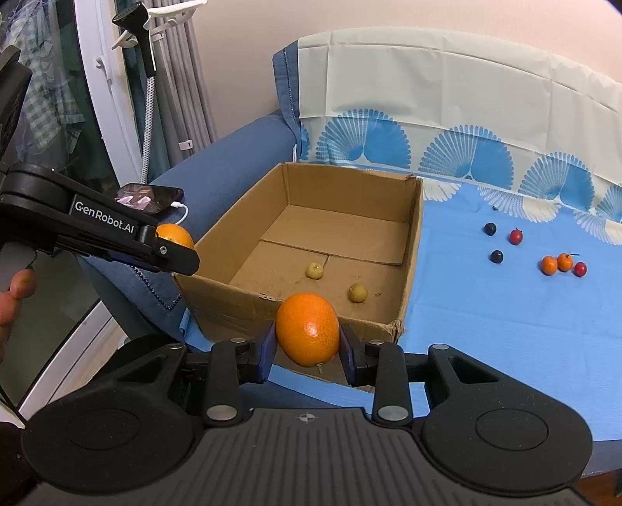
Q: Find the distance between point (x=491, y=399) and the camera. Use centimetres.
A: I'd estimate 5.5 cm.
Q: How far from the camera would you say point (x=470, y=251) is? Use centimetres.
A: About 50.1 cm from the camera.
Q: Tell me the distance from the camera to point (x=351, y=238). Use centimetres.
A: Its depth is about 52.0 cm.
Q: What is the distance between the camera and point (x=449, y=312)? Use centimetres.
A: About 40.8 cm from the camera.
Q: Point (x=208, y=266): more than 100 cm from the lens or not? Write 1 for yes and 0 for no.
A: 0
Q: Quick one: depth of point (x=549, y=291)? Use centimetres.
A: It's 39.3 cm away.
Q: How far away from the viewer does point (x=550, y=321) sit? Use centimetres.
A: 34.9 cm or so.
